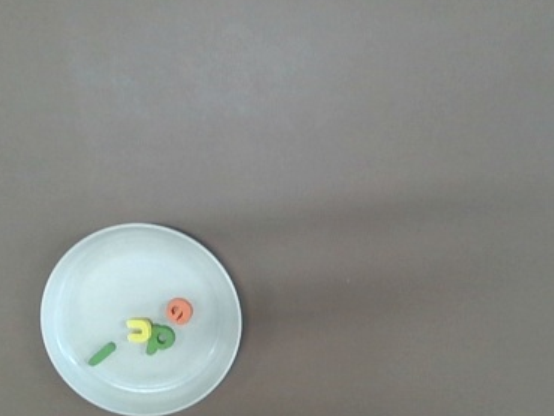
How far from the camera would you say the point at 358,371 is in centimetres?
60.0

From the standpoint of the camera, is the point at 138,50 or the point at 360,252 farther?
the point at 360,252

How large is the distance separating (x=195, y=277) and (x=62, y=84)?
22.8 centimetres

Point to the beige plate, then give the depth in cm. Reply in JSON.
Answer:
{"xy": [74, 307], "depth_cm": 57.0}

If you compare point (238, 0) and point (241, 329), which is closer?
point (238, 0)

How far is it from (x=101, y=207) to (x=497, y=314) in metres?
0.415

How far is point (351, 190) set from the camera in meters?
0.577

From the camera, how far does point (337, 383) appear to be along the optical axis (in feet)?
1.968

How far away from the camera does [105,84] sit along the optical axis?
1.811 ft

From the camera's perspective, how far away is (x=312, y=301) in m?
0.588

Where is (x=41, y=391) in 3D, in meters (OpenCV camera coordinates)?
(-0.249, 0.194, 0.585)

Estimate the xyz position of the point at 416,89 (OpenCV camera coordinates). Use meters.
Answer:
(0.133, -0.113, 0.569)

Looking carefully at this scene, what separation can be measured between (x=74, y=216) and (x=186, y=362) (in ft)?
0.614

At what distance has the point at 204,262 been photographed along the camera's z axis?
0.566 m

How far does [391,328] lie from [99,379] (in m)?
0.304

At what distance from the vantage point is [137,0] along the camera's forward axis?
54.4 cm

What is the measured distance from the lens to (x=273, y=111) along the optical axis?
56.4 cm

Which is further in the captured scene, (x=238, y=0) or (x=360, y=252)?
(x=360, y=252)
